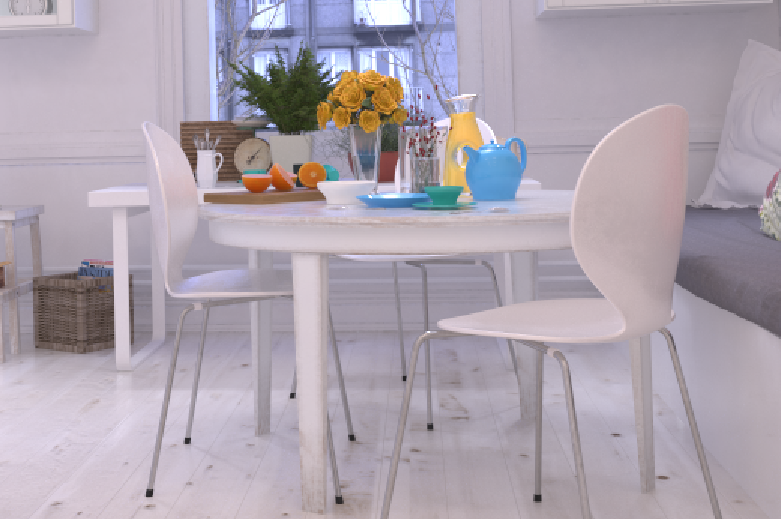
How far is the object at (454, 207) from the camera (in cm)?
299.4
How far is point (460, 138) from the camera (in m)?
3.435
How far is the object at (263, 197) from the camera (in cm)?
352.3
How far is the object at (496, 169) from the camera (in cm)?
330.7
